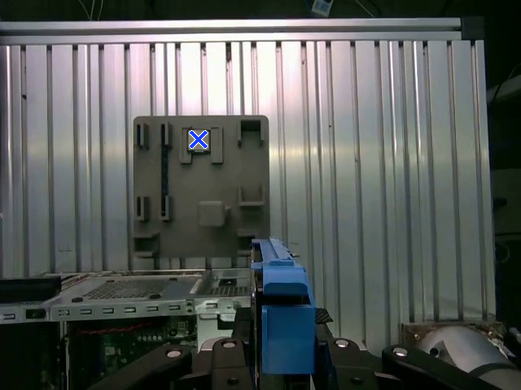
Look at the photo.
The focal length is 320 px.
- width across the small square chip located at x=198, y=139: 33 millimetres
